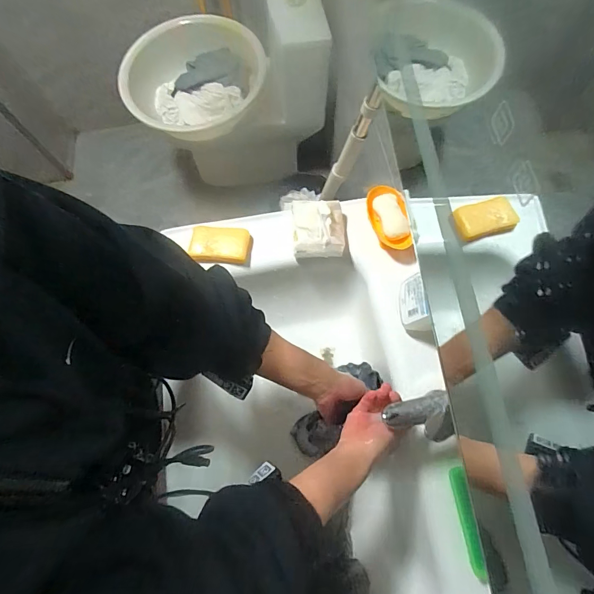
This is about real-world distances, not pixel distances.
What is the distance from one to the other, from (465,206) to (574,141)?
1430 millimetres

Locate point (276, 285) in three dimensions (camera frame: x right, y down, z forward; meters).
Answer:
(-0.040, -0.024, 0.726)

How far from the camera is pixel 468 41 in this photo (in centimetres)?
121.5

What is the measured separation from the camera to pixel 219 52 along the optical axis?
1229 millimetres

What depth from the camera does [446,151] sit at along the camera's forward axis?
5.649ft

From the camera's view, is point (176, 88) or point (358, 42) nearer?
point (176, 88)

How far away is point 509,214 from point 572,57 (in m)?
1.36

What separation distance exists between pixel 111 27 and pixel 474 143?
5.407 ft

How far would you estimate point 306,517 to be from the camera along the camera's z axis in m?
0.38

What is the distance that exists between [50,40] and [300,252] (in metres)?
1.54

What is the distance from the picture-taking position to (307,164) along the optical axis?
1.75 metres

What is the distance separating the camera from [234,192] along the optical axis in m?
1.68

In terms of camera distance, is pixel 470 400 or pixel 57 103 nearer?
pixel 470 400

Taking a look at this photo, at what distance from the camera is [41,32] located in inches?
55.27

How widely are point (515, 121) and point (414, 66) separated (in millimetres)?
787

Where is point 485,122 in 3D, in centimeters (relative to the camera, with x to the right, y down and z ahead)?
(89.1, -82.7, 168.8)

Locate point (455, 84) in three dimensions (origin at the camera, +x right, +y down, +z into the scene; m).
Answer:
(0.545, -0.730, 1.220)

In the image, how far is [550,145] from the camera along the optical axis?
64.96 inches

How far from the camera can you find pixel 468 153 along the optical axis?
1.75 metres

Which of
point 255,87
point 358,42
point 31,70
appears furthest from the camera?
point 31,70

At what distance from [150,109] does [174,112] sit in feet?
0.26

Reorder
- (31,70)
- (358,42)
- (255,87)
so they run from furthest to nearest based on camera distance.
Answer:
(31,70) > (358,42) > (255,87)

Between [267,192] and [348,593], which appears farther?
[267,192]
